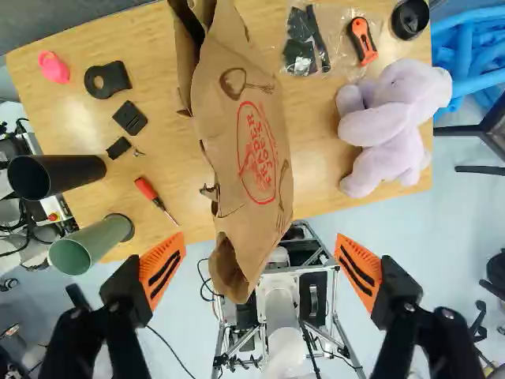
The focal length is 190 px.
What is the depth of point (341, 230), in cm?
136.4
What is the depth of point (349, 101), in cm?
44.8
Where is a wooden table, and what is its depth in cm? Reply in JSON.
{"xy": [170, 201], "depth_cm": 54.2}
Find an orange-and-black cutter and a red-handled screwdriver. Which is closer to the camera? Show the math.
Orange-and-black cutter: at (363, 41), depth: about 44.6 cm
Red-handled screwdriver: at (151, 192), depth: about 51.2 cm
Depths: 44.6 < 51.2
Closer to the camera: orange-and-black cutter
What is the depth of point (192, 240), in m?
0.579
